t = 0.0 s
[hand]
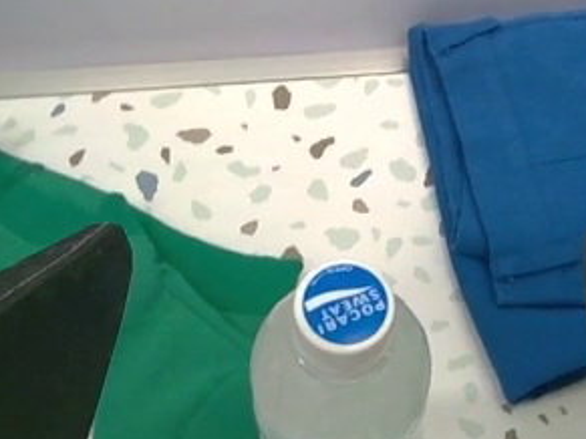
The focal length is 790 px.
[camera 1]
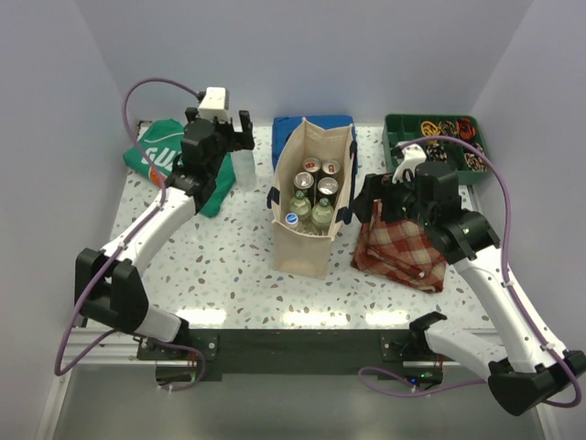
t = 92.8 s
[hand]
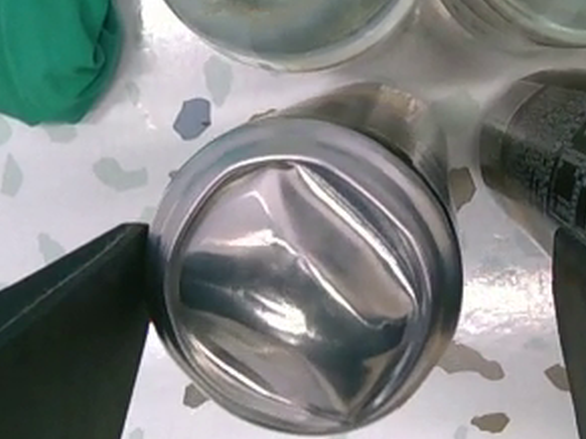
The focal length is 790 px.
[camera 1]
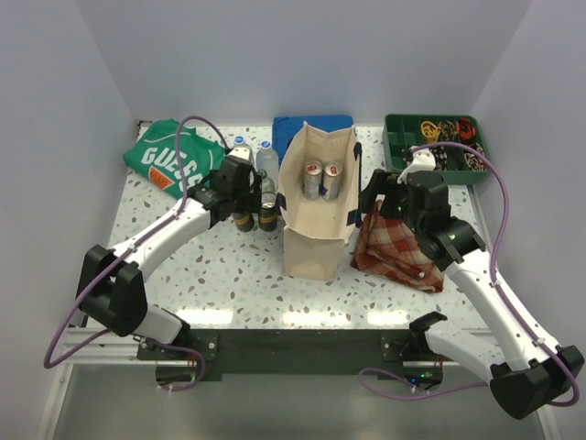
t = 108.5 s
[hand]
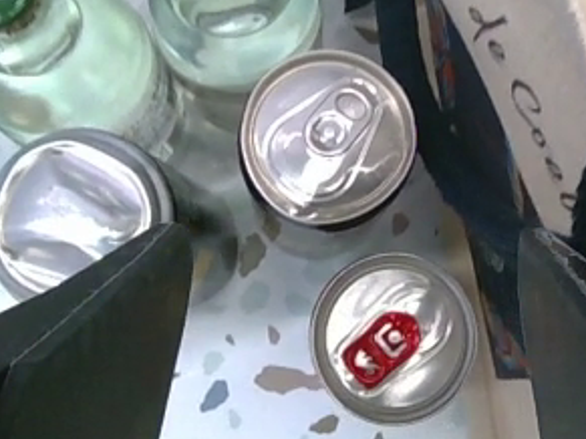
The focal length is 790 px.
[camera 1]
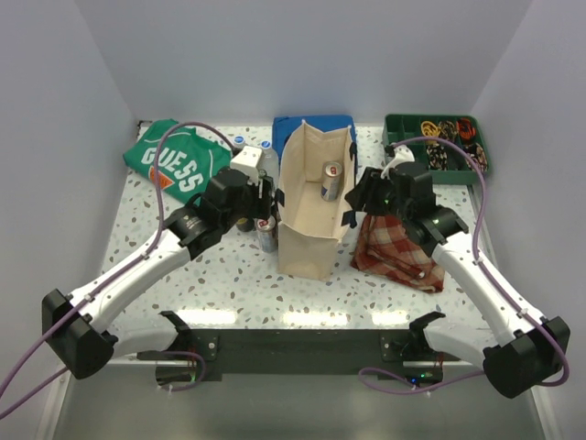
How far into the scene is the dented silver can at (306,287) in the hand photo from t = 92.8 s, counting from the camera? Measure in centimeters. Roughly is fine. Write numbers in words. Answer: Thirteen centimetres.
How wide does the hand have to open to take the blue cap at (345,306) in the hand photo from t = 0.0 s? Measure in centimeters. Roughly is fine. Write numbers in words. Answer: Three centimetres.
